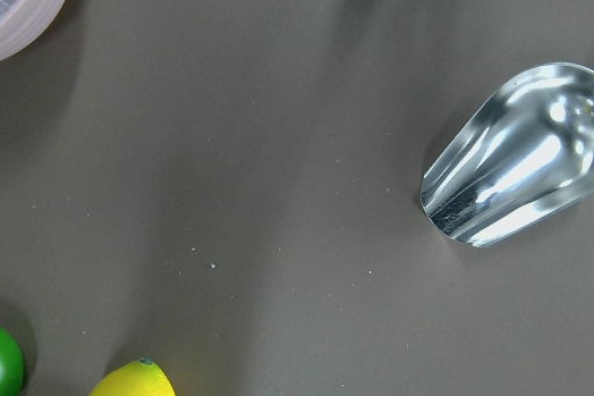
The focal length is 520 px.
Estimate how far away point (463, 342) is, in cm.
39.3
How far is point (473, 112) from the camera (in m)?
0.399
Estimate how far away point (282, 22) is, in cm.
39.8
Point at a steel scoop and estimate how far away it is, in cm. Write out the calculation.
Pixel: (544, 142)
Edges: (530, 69), (593, 191)
Size in pixels = √((593 - 530)² + (191 - 69)²) = 137 px
Real size ≈ 9.7 cm
Depth = focal length · real size / size in pixels = 520 · 9.7 / 137 = 36.8 cm
